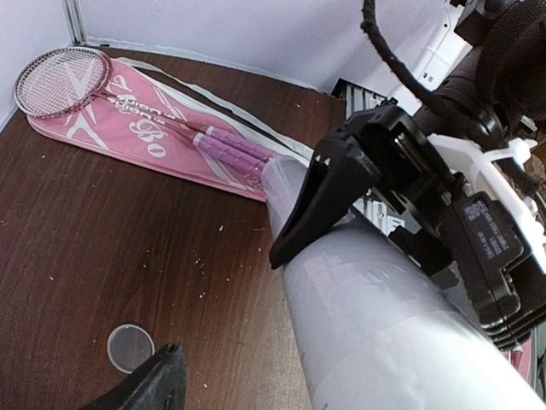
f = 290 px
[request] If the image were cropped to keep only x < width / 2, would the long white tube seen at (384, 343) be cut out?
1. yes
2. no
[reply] 1
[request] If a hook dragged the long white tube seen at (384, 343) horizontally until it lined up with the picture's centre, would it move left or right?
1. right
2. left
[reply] 2
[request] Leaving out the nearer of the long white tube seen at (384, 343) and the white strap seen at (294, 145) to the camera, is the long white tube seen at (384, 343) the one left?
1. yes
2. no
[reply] 2
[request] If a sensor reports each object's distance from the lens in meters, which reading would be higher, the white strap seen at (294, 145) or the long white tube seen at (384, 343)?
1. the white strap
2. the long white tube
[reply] 1
